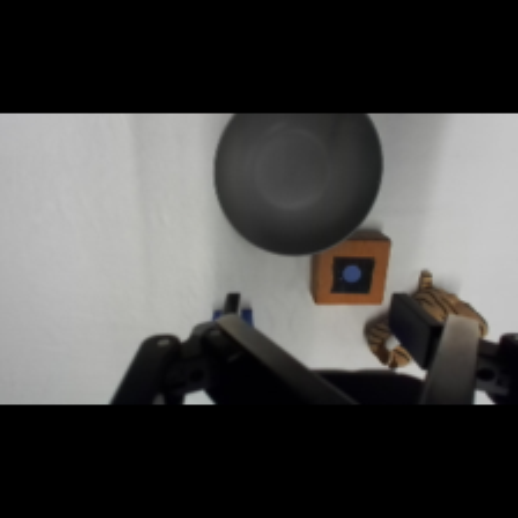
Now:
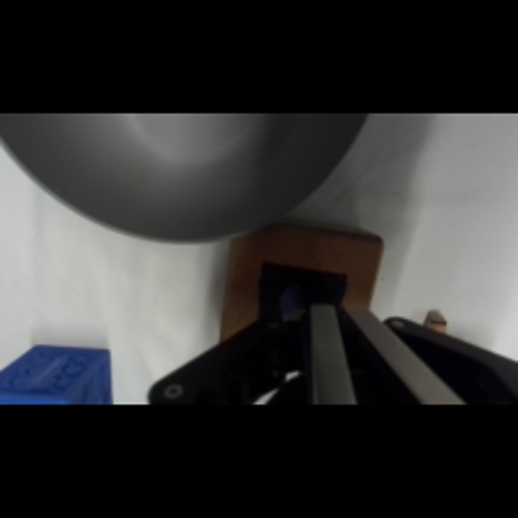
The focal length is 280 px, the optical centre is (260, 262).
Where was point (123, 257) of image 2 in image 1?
[257, 261]
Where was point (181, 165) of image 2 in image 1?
[285, 213]
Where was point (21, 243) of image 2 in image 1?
[208, 260]
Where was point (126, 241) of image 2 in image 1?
[258, 253]
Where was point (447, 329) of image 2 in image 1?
[433, 279]
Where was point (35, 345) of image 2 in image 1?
[214, 309]
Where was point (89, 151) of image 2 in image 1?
[250, 217]
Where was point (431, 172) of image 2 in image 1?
[414, 197]
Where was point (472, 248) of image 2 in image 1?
[443, 234]
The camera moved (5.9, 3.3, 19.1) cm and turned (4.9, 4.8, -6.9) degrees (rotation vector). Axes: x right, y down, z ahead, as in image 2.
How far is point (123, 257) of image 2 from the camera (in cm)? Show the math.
Match in image 1: (257, 261)
Lens distortion: small
With the camera's turn undone = (257, 261) rotated by (-4.9, -4.8, 6.9) degrees = (232, 283)
Shift in x = 232 - 123 = 109 px
Pixels from centre = 232 - 260 = -28 px
Depth = (focal length * move right - pixels from centre * move ahead) / shift = (280 * 5.9 - (-28) * 19.1) / 109 = (1652 - (-534.8)) / 109 = 2186.8 / 109 = 20.1 cm
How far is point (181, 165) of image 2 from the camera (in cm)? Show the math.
Match in image 1: (285, 213)
Lens distortion: small
With the camera's turn undone = (285, 213) rotated by (-4.9, -4.8, 6.9) degrees = (266, 239)
Shift in x = 266 - 181 = 85 px
Pixels from centre = 266 - 260 = 6 px
Depth = (focal length * move right - pixels from centre * move ahead) / shift = (280 * 5.9 - 6 * 19.1) / 85 = (1652 - 114.6) / 85 = 1537.4 / 85 = 18.1 cm
